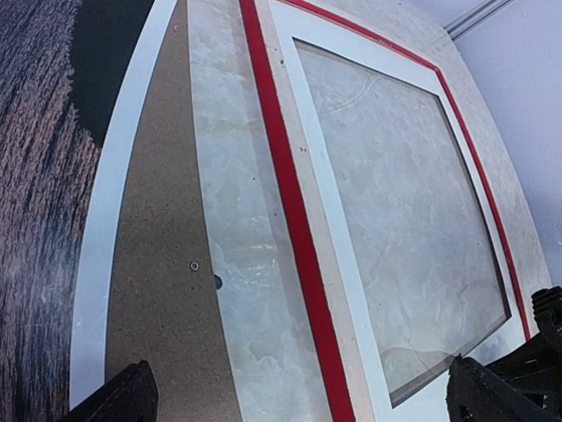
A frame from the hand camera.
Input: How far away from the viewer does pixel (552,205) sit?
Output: 0.575 meters
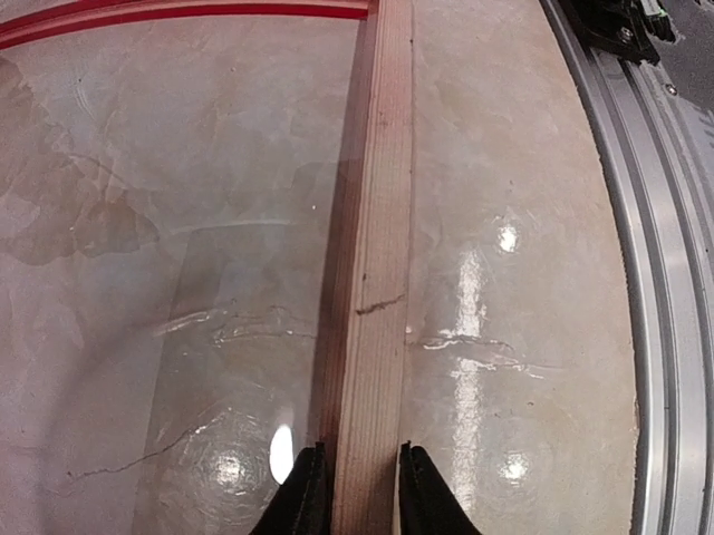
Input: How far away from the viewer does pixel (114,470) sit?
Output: 0.097 meters
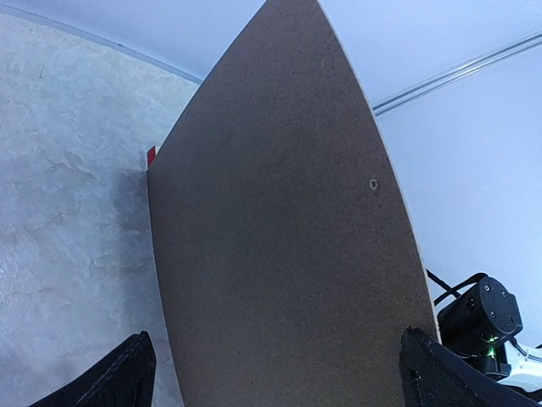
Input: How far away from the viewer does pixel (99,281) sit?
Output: 0.266 meters
